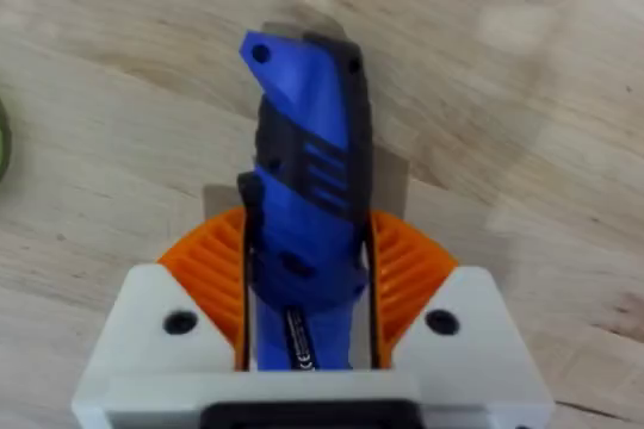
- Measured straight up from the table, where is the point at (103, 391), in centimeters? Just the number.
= 13.4
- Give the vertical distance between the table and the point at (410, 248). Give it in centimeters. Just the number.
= 8.3
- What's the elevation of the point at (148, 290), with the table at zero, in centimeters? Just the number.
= 10.6
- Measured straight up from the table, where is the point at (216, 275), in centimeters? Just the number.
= 9.7
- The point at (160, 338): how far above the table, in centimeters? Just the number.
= 12.1
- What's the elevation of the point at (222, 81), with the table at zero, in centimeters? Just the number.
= 0.0
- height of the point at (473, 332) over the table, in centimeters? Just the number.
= 11.9
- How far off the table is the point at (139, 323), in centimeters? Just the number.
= 11.6
